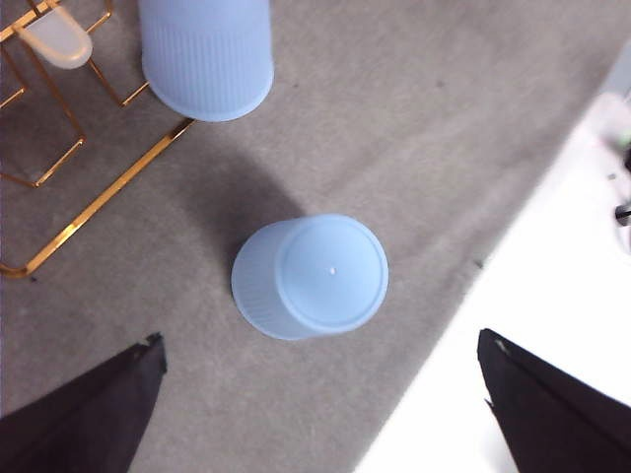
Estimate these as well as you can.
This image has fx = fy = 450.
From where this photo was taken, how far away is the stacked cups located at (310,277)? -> about 210 millimetres
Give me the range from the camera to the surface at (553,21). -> about 445 millimetres
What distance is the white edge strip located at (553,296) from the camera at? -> about 395 millimetres
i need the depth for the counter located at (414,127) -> about 386 millimetres
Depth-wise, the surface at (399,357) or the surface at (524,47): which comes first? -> the surface at (399,357)
